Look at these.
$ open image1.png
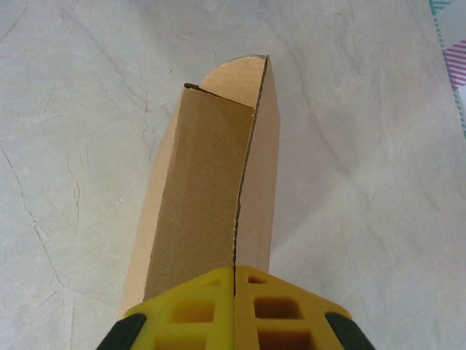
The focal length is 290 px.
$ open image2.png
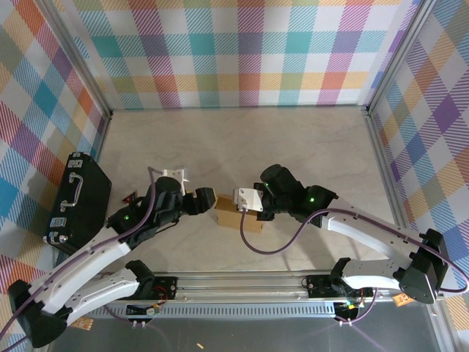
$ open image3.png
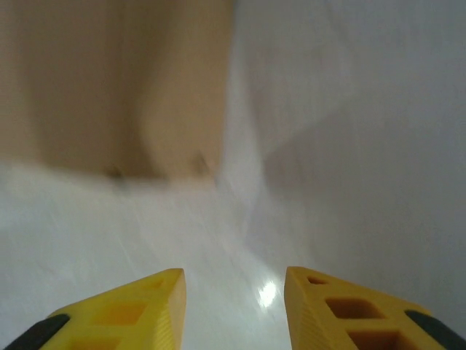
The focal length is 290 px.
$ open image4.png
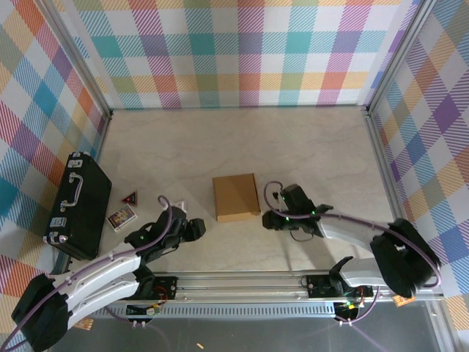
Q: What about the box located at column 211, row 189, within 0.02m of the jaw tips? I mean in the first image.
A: no
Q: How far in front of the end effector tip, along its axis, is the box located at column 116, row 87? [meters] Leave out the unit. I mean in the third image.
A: 0.084
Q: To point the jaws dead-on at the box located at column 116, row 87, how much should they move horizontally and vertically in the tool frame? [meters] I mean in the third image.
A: 0.060 left, 0.048 up
